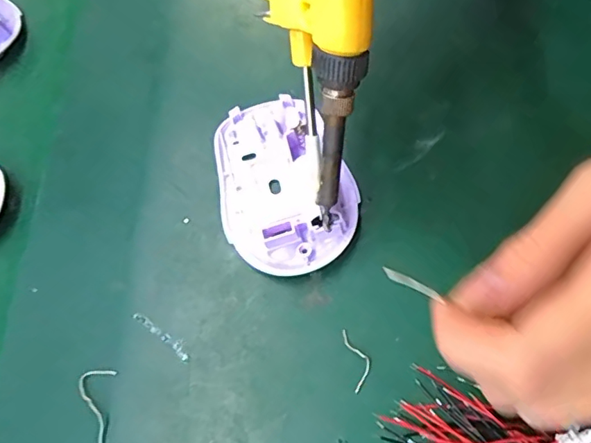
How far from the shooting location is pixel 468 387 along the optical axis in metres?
0.204

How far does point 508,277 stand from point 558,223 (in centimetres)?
2.4

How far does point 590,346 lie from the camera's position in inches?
4.84

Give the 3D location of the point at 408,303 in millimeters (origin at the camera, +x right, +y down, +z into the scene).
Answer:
(51, 36, 229)

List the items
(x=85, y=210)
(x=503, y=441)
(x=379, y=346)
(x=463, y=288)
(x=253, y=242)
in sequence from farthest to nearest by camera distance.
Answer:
(x=85, y=210) > (x=253, y=242) > (x=379, y=346) > (x=503, y=441) > (x=463, y=288)

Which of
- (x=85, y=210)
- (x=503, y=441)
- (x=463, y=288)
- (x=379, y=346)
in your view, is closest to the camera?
(x=463, y=288)

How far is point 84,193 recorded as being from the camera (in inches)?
11.20

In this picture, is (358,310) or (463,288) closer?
(463,288)

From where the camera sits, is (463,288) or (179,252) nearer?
(463,288)

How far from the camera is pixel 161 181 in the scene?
279 mm

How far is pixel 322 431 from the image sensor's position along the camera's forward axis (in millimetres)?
215

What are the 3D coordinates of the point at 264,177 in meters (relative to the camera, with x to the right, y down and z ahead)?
(-0.013, -0.022, 0.265)

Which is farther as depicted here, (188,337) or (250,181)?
(250,181)

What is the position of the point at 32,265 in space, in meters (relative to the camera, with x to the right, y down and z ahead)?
(-0.115, 0.020, 0.266)

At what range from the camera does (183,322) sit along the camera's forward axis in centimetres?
24.4

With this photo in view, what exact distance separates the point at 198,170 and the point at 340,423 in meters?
0.140

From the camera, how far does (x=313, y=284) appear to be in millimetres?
241

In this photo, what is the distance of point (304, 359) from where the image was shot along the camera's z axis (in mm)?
227

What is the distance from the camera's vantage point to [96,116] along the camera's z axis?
31.0 cm

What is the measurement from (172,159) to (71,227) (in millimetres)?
56

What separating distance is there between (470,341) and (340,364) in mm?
93

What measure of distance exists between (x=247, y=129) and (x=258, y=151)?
1.4cm

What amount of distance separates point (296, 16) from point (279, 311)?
124 mm
